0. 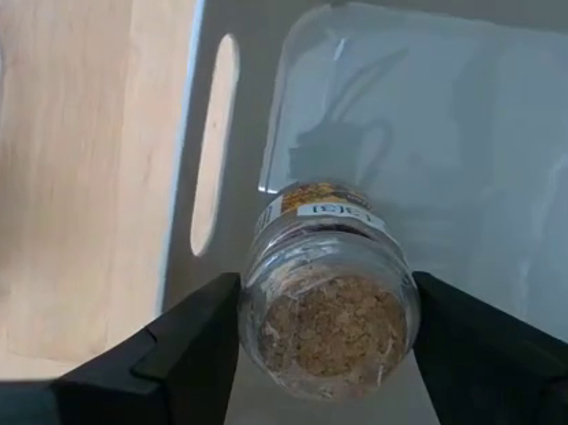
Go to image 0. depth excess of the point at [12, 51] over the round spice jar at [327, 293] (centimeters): 9.6
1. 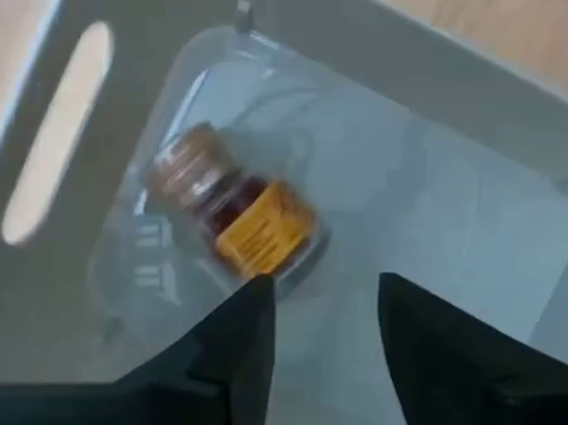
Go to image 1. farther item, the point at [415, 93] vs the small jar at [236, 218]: point at [415, 93]
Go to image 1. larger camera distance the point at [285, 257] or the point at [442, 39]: point at [442, 39]
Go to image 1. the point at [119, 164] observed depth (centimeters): 16.5
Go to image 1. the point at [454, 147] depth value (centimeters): 18.0
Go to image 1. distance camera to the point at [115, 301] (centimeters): 16.7
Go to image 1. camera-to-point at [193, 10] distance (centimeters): 16.6
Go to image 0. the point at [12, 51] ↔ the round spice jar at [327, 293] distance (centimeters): 17.3
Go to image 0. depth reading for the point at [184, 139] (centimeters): 17.6
